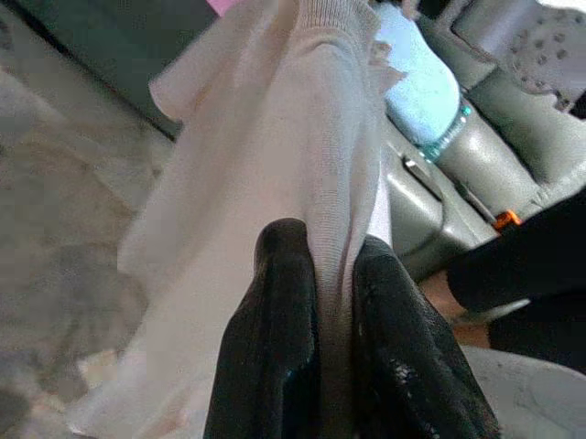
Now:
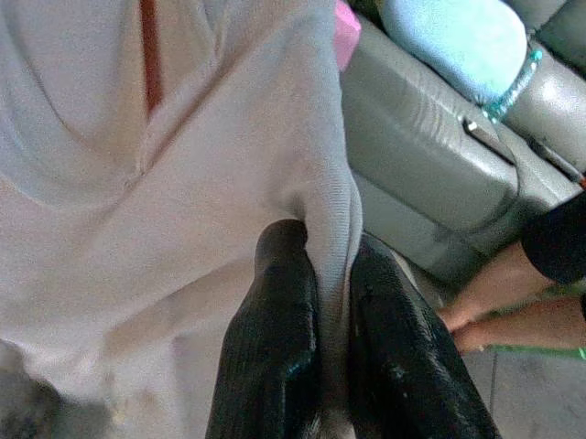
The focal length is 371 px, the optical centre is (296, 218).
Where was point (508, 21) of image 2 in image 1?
[445, 78]
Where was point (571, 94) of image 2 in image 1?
[490, 148]
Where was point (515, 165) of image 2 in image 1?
[441, 202]
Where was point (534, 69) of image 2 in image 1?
[463, 122]
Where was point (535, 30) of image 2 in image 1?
[466, 90]
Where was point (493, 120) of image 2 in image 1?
[428, 160]
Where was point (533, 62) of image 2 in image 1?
[463, 116]
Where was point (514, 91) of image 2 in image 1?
[446, 138]
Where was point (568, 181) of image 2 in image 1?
[483, 222]
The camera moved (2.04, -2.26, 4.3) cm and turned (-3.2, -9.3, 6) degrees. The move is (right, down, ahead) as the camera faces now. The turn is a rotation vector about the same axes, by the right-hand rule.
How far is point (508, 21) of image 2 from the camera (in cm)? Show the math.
Same point in image 1: (445, 78)
Lens distortion: small
Without the rotation = (445, 78) rotated by (3.2, 9.3, -6) degrees = (506, 21)
Shift in x = 506 − 508 = -2 px, too small to triangulate
Estimated depth ≈ 106.1 cm
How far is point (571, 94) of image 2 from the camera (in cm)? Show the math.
Same point in image 1: (490, 148)
Lens distortion: small
Without the rotation = (490, 148) rotated by (3.2, 9.3, -6) degrees = (567, 92)
Shift in x = 567 − 571 = -4 px, too small to triangulate
Estimated depth ≈ 113.0 cm
